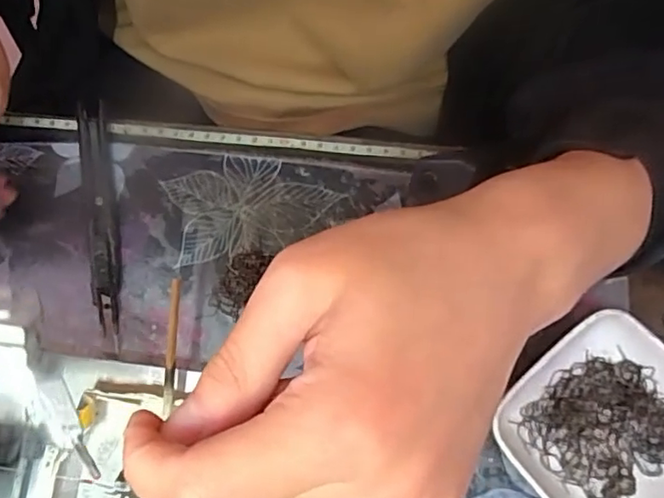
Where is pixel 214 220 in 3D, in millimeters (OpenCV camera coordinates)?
(-71, -17, 339)

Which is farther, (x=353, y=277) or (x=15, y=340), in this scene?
(x=15, y=340)

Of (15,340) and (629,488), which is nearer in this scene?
(15,340)

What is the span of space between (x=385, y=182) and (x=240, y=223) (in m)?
0.09

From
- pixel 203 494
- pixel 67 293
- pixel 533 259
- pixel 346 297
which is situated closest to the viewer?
pixel 203 494

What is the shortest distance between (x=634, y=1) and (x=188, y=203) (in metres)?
0.24

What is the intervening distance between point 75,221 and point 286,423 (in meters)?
0.24

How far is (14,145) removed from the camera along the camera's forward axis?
0.34m

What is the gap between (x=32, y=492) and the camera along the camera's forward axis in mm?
274

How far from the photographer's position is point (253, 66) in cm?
45.6

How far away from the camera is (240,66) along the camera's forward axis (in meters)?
0.46

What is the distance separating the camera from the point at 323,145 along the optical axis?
14.07 inches

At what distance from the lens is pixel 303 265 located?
16.5 cm

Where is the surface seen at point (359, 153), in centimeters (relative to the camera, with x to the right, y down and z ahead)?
(1.4, -5.8, 36.0)

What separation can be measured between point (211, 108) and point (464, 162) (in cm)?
29.4

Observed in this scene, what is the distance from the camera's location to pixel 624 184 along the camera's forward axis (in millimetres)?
217

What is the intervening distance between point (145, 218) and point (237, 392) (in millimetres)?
204

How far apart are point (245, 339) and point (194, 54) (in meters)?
0.35

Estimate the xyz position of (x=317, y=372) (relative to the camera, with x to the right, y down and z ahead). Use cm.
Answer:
(-0.4, 3.0, 14.5)

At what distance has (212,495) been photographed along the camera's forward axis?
13.1 centimetres

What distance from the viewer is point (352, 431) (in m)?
0.14

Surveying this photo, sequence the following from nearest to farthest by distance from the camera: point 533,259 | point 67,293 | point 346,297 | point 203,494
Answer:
point 203,494
point 346,297
point 533,259
point 67,293

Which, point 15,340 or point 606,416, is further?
point 606,416
